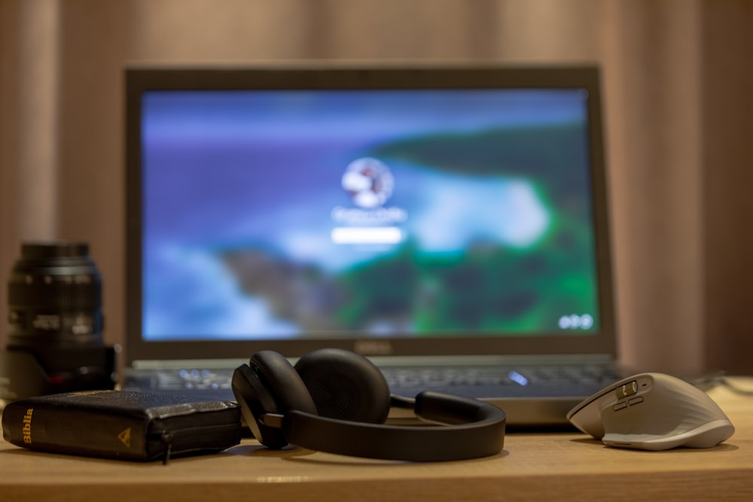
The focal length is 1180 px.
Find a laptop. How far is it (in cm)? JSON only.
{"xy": [372, 228], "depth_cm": 103.0}
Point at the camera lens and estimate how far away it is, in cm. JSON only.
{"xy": [54, 297], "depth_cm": 87.3}
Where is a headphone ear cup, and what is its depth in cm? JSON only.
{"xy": [345, 385], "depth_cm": 75.9}
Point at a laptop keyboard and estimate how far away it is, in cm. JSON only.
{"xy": [417, 380], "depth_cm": 90.6}
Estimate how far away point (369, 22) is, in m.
1.244
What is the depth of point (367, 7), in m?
1.244
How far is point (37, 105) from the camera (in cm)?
118.0
